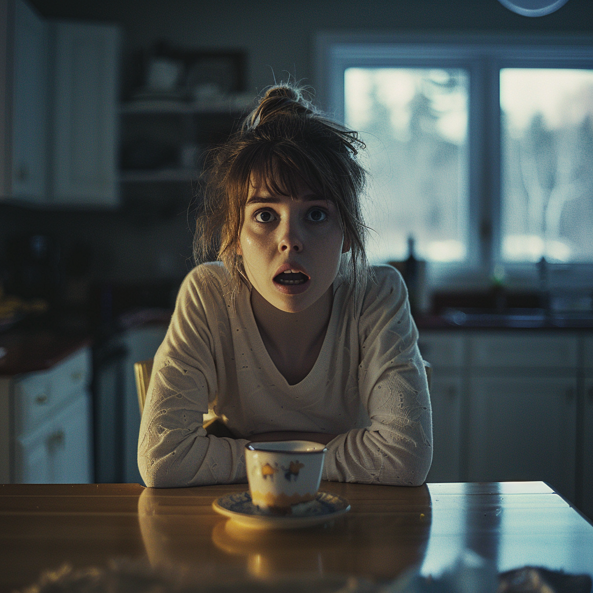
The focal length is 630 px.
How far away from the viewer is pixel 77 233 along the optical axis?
355cm

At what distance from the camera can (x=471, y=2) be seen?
3500 mm

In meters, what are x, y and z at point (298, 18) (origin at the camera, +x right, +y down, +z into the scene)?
(0.01, -1.55, 3.51)

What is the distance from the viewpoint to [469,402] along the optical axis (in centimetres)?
273

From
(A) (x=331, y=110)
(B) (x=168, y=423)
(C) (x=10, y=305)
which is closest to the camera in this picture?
(B) (x=168, y=423)

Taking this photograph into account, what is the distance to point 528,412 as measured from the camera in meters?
2.71

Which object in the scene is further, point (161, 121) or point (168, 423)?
point (161, 121)

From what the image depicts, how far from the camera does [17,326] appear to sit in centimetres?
253

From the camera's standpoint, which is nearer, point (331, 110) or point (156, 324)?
point (156, 324)

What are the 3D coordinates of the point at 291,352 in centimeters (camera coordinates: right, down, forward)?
(-1, 10, 116)

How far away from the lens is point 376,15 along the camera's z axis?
11.5 feet

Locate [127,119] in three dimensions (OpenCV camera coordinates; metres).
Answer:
(-0.93, -0.98, 3.48)

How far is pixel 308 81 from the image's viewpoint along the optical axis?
349 cm

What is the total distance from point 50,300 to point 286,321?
82.5 inches

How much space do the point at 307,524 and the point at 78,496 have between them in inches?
13.0

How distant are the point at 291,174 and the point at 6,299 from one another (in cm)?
203

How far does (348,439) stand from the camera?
97 cm

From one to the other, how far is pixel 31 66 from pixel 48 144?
1.32ft

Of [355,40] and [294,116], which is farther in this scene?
[355,40]

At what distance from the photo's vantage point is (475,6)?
11.5ft

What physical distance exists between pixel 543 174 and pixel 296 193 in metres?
2.98

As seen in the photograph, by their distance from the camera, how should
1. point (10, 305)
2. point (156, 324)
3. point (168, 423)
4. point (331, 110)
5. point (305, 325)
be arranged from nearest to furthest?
point (168, 423), point (305, 325), point (10, 305), point (156, 324), point (331, 110)

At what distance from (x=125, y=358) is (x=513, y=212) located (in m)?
2.27
